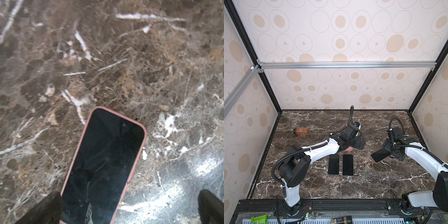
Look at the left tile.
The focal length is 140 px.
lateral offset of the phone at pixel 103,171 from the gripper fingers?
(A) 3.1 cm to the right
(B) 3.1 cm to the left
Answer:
(B)
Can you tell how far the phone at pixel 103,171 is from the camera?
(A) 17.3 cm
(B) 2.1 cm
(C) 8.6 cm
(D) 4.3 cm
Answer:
(A)
